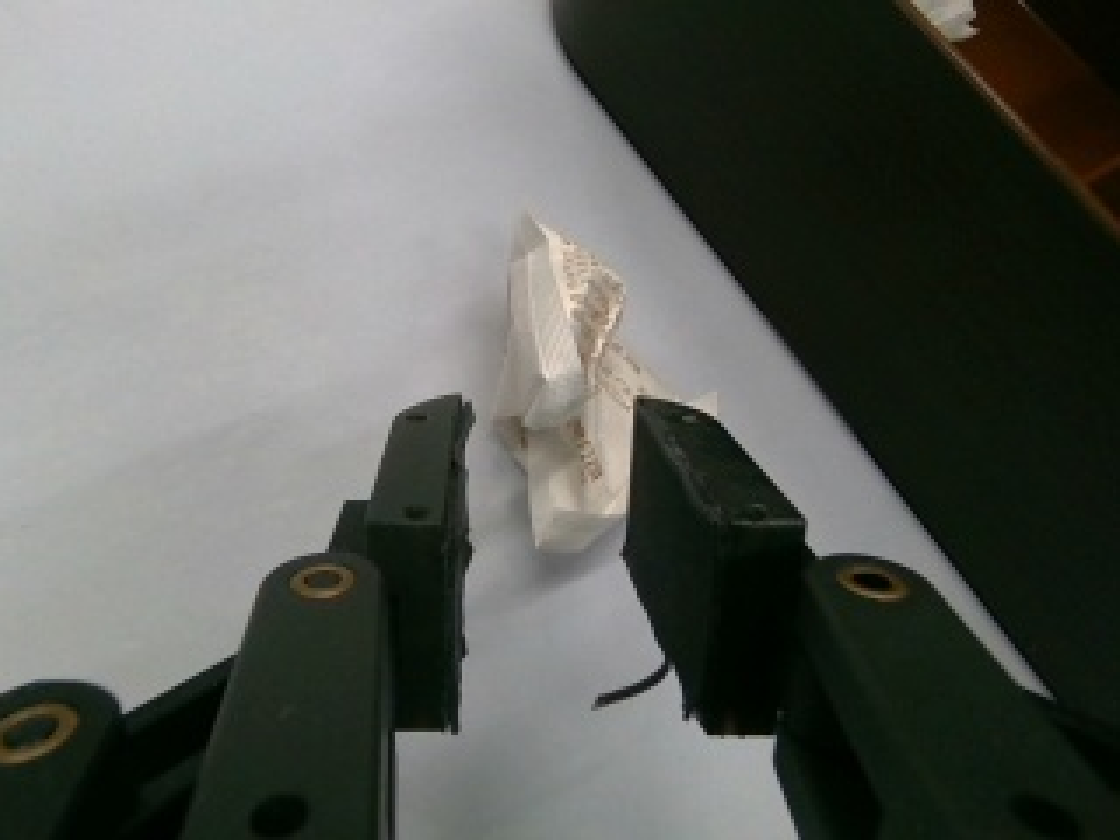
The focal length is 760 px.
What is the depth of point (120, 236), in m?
0.144
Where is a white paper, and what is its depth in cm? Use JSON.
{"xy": [572, 379], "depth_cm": 10.1}
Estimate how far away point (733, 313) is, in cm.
15.7
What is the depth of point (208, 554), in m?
0.127
